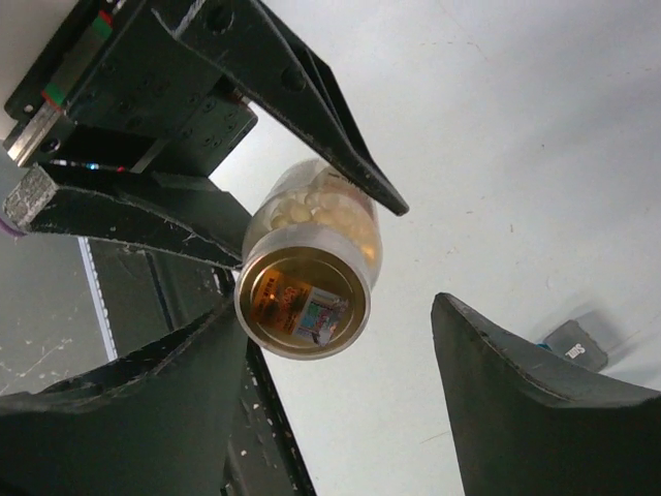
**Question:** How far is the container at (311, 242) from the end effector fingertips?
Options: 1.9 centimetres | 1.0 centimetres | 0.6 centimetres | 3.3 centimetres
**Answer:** 3.3 centimetres

